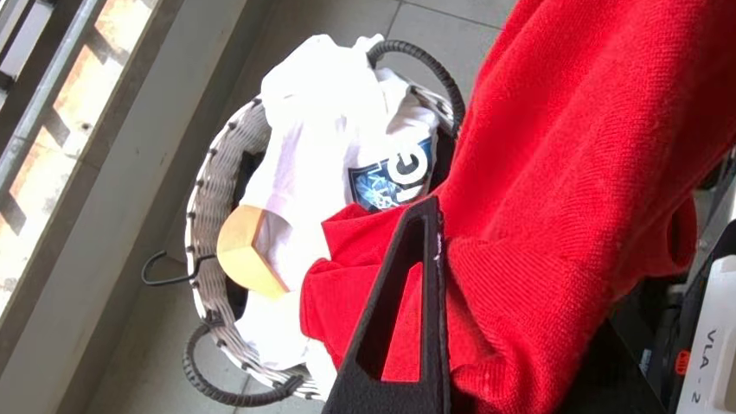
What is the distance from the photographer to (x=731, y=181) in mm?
476

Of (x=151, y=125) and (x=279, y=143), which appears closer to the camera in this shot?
(x=279, y=143)

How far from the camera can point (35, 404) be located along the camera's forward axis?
2.876 ft

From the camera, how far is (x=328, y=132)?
2.183 ft

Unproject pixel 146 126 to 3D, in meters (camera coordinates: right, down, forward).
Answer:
(-0.344, -0.124, 0.926)

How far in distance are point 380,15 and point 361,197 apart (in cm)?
57.4

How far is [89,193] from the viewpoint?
0.838 m

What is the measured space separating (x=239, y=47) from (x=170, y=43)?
19.3 cm

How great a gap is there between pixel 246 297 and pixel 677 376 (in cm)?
49.0

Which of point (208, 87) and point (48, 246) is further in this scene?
point (208, 87)

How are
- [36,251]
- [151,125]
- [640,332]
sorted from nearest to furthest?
[640,332], [36,251], [151,125]

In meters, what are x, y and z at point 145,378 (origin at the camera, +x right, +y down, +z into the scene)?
(-0.381, 0.297, 0.992)

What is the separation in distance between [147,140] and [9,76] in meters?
0.204

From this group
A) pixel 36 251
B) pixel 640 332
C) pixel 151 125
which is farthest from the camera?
pixel 151 125

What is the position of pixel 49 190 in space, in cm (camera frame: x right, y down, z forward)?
(-42.2, -2.0, 79.4)

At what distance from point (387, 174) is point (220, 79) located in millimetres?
543

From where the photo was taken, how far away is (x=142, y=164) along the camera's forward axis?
37.34 inches

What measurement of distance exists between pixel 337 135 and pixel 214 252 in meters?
0.210

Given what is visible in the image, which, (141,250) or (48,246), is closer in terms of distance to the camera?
(48,246)

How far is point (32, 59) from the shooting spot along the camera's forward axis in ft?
2.579

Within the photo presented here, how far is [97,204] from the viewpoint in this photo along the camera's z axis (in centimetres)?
86.7

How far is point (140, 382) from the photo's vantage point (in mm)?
991

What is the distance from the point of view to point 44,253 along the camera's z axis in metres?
0.793
